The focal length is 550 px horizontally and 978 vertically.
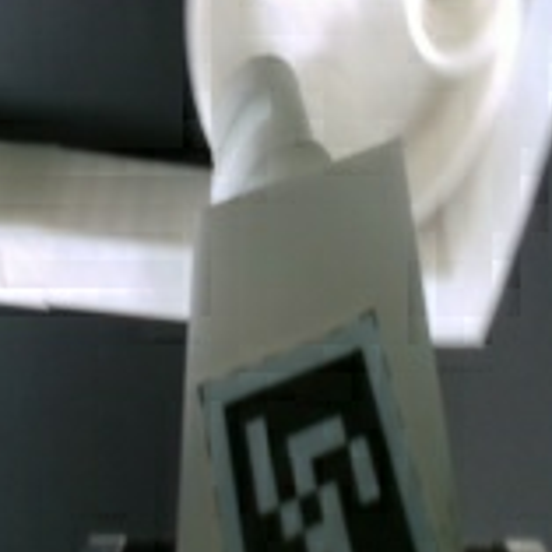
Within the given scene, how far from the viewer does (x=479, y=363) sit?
0.273 meters

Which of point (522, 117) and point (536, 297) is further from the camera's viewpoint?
point (536, 297)

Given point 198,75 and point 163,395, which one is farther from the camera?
point 163,395

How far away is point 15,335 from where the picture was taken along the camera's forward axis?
0.253m

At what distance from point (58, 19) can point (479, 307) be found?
0.169 metres

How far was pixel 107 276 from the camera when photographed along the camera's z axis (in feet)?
0.664

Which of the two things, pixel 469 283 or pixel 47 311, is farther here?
pixel 47 311

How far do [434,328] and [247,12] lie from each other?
0.101 meters

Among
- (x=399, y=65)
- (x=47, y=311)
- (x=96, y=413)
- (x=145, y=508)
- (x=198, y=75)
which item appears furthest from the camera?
(x=145, y=508)

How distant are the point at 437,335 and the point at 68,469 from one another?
190 mm

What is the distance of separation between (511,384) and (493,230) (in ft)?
0.307

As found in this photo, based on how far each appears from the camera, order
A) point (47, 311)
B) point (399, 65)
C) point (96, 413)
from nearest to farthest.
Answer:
point (399, 65)
point (47, 311)
point (96, 413)

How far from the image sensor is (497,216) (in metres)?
0.202

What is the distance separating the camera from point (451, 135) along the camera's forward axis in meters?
0.196

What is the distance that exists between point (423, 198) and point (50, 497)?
0.216 metres

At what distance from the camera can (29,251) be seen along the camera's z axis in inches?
7.77

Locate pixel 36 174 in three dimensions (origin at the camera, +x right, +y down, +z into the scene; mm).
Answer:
(-89, -21, 208)

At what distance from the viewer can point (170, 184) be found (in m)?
0.214

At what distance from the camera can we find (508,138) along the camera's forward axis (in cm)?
19.0

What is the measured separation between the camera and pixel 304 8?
19.1cm

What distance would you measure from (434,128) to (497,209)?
0.091ft

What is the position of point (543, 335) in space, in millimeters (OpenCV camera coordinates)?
(128, 16, 268)

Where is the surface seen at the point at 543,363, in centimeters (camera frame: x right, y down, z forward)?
(13.1, 2.4, 27.5)
